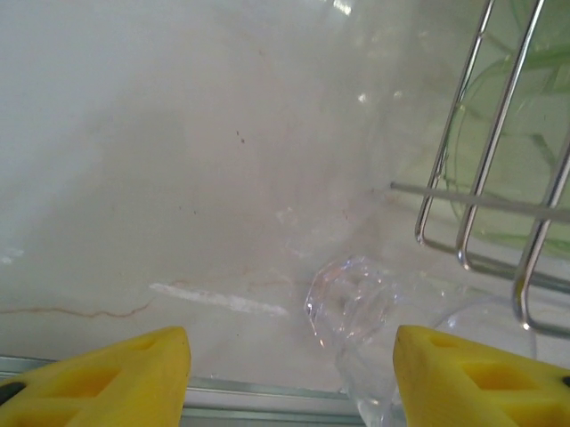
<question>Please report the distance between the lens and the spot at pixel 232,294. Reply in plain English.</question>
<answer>I'd estimate 14.7 cm.</answer>
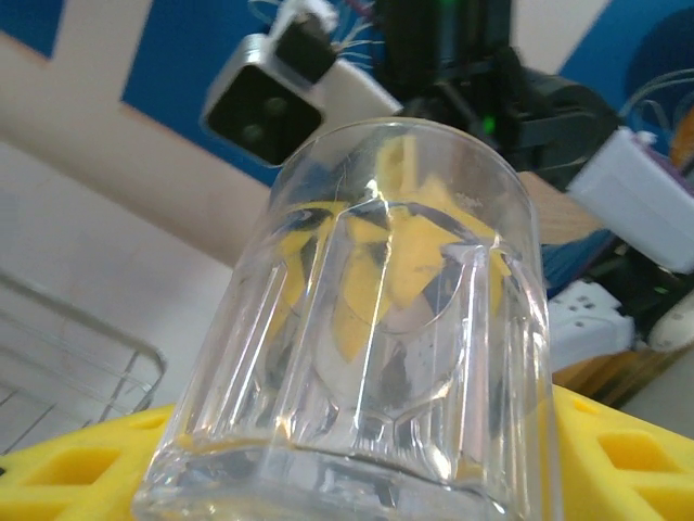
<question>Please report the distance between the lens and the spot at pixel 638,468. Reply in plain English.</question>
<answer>I'd estimate 7.0 cm.</answer>
